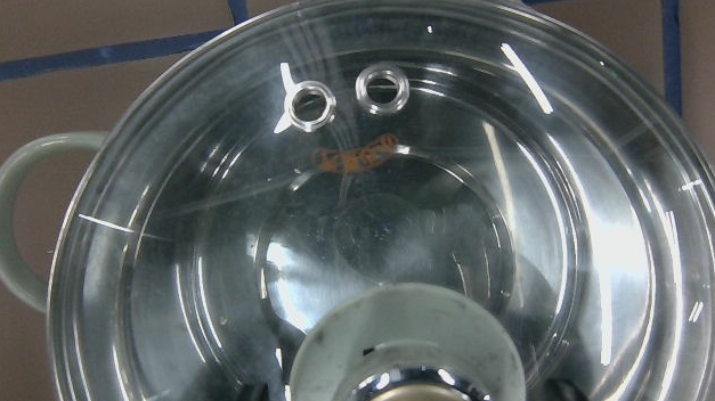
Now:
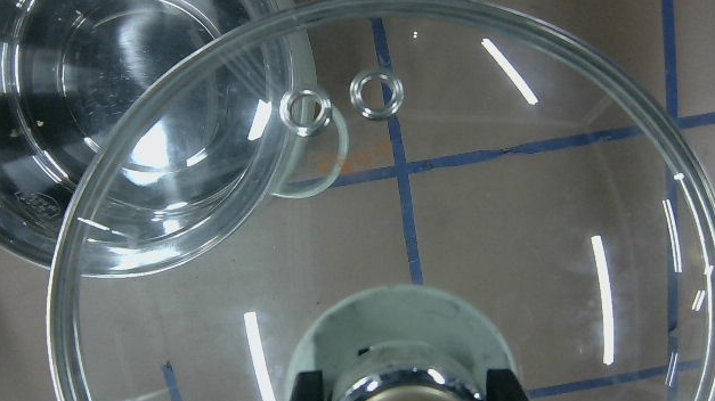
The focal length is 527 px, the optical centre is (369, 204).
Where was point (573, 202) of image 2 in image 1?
out of view
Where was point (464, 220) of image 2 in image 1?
out of view
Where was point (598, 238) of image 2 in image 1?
out of view
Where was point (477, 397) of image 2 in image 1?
moved
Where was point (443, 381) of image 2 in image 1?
moved
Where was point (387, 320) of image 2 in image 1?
moved
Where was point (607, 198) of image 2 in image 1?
out of view
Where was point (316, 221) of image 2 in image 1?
out of view
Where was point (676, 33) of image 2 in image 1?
out of view
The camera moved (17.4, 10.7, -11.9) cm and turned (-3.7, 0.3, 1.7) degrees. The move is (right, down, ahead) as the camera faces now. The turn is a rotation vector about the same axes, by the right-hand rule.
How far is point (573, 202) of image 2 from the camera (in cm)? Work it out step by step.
In image 1: out of view, so can't triangulate
Depth by eye ≈ 46.8 cm
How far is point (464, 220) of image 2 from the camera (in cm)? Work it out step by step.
In image 1: out of view, so can't triangulate
Depth by eye ≈ 47.0 cm
